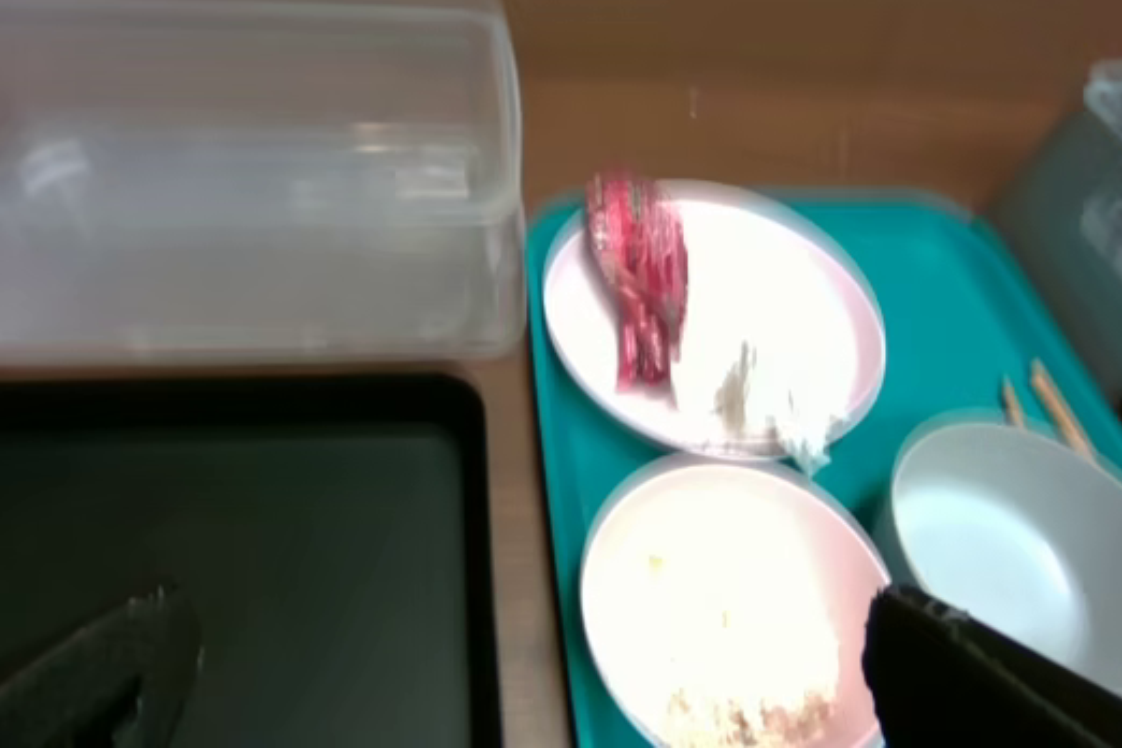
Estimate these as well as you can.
How far should the crinkled red wrapper located at (630, 211) move left/right, up/down and forward/back, in the camera's frame, to reach where the plate located at (774, 276) is?
[A] 8.8 centimeters to the left / 3.5 centimeters down / 1.7 centimeters forward
[B] 8.8 centimeters to the left / 3.5 centimeters up / 1.7 centimeters forward
[C] 8.8 centimeters to the right / 3.5 centimeters down / 1.7 centimeters forward
[D] 8.8 centimeters to the right / 3.5 centimeters up / 1.7 centimeters forward
Answer: C
In the robot's view, is the crinkled red wrapper narrower than 3 centimeters?
[A] Yes
[B] No
Answer: B
